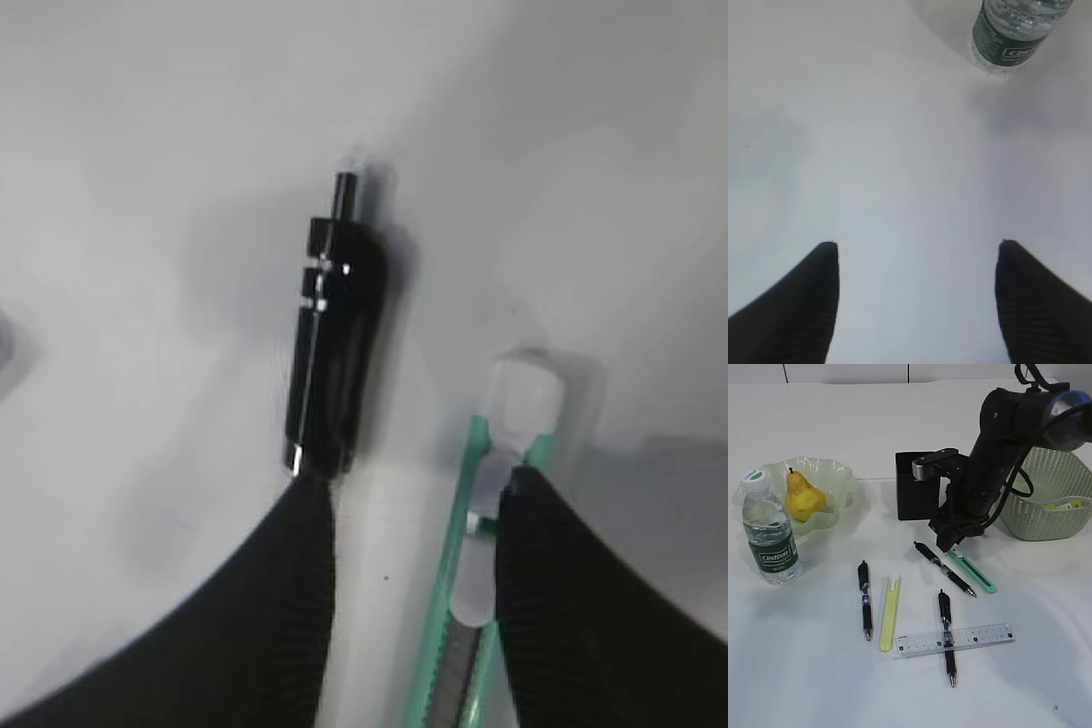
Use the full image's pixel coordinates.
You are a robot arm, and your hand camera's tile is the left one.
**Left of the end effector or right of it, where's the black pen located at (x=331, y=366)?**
left

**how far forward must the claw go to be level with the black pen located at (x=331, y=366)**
About 2.4cm along the axis.

